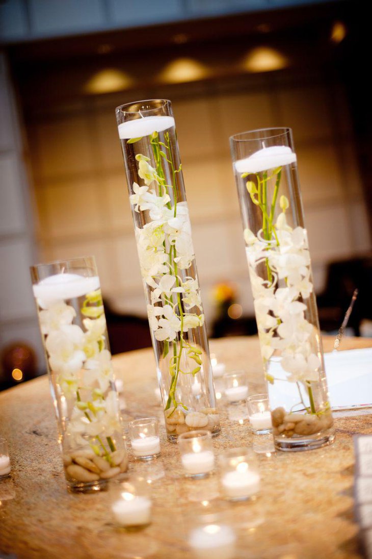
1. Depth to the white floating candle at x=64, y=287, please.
1.123 m
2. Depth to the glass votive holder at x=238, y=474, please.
1.037 m
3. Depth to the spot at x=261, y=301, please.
1.145 m
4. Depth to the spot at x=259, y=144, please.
1.162 m
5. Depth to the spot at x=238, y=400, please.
1.475 m
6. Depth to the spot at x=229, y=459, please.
1.041 m
